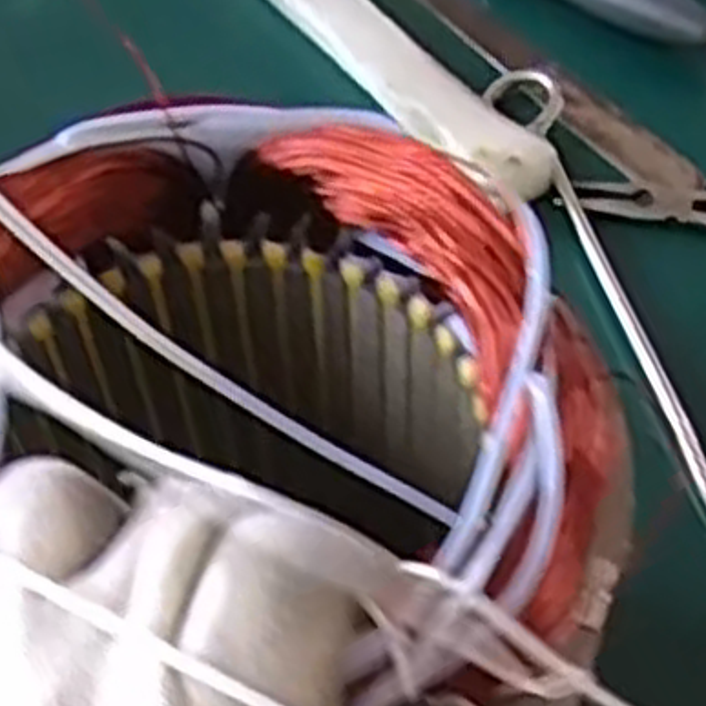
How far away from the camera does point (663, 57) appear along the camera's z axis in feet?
1.741

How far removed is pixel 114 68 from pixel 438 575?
15.15 inches

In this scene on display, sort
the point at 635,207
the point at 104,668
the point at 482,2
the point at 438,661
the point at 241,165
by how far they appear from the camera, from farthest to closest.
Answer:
1. the point at 482,2
2. the point at 635,207
3. the point at 241,165
4. the point at 438,661
5. the point at 104,668

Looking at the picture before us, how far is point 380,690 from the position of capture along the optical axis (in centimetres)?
19.3

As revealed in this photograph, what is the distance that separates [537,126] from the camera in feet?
1.620

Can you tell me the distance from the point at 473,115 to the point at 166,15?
0.505 feet

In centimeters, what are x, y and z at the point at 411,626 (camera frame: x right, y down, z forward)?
(0.9, 4.2, 19.2)

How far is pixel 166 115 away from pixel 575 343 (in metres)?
0.093

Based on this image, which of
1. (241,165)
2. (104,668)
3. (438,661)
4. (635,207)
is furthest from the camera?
(635,207)

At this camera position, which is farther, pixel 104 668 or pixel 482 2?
pixel 482 2

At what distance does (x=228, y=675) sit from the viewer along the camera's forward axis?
6.48 inches

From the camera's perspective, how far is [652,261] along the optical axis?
450 millimetres

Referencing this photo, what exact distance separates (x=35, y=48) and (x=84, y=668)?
420 mm

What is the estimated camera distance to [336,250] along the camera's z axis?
0.277 meters

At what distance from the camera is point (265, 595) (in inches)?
6.81

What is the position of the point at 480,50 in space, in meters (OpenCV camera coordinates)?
(0.053, -0.124, 0.527)

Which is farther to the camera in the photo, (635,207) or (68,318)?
(635,207)

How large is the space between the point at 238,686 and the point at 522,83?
38.0cm

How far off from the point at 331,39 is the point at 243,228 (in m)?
0.254

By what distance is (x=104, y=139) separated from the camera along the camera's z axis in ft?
0.840

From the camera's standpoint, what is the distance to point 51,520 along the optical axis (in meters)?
0.182

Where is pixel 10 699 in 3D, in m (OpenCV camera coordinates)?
(-0.046, 0.047, 0.168)

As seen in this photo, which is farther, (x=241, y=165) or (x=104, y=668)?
(x=241, y=165)
